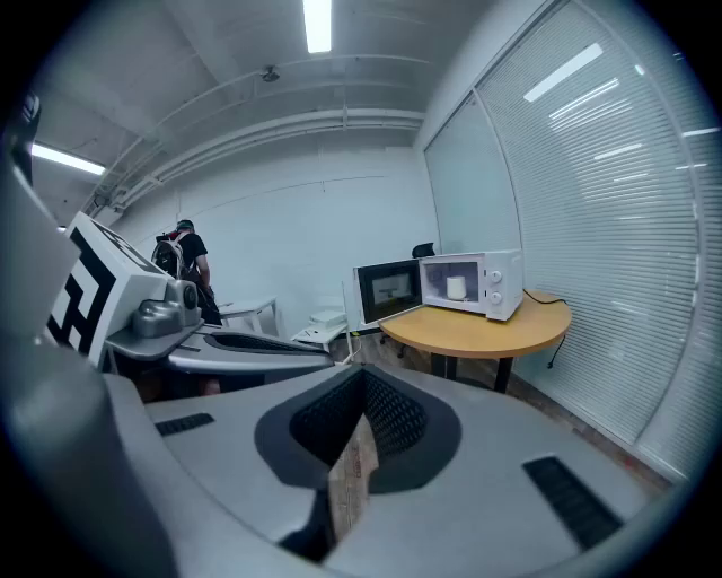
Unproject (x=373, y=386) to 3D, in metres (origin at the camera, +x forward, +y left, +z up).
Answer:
(0.090, -0.007, -0.059)

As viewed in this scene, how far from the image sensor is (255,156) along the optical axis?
6.506 ft

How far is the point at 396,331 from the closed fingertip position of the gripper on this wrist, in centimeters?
57.0

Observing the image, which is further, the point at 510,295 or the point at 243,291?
the point at 243,291

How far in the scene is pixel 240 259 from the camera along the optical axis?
2.094 m

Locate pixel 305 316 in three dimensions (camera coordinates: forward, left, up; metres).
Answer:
(2.239, 0.785, -0.429)

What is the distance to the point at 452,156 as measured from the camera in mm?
1435

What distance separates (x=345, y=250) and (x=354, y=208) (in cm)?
59.2

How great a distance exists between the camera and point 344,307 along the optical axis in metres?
1.717

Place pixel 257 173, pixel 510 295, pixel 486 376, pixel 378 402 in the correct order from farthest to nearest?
pixel 257 173 → pixel 486 376 → pixel 510 295 → pixel 378 402

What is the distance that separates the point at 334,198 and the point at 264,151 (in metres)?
1.406

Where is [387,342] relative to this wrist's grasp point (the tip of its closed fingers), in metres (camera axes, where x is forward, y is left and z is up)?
(2.111, -0.341, -0.721)

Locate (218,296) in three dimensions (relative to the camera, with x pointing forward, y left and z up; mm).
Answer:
(2090, 2147, -165)

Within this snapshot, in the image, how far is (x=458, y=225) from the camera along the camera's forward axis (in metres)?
1.663

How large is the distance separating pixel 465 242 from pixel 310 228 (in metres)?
1.882

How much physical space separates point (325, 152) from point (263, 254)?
5.636 ft

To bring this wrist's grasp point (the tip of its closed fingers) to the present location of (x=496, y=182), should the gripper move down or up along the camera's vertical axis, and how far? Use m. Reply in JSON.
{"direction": "up", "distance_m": 0.870}

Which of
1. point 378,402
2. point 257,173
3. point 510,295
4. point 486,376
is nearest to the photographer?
point 378,402

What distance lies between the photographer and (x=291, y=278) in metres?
2.183

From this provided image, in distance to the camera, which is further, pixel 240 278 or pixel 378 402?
pixel 240 278

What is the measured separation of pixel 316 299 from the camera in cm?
223.7

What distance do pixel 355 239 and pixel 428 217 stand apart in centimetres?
106.5

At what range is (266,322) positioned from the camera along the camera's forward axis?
2.023m

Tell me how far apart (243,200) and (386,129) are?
245.6cm

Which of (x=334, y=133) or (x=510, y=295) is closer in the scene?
(x=510, y=295)

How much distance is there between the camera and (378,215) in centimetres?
223.2

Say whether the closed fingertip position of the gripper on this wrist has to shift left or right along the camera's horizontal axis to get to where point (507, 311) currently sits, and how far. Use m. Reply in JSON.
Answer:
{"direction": "right", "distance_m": 0.526}
